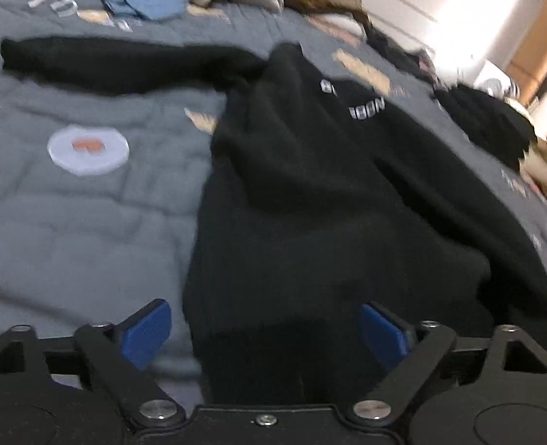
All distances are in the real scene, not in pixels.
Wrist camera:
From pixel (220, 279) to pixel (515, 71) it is 2.367 meters.
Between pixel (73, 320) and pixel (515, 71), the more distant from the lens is pixel (515, 71).
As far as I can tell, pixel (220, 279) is 0.213 meters from the camera.
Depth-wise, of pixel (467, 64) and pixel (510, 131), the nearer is pixel (510, 131).
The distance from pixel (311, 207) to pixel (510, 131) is 0.995 meters.
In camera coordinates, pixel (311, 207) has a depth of 0.263 meters.
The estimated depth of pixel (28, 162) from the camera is 0.217 meters.
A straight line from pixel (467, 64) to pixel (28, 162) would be 2.278 meters long.
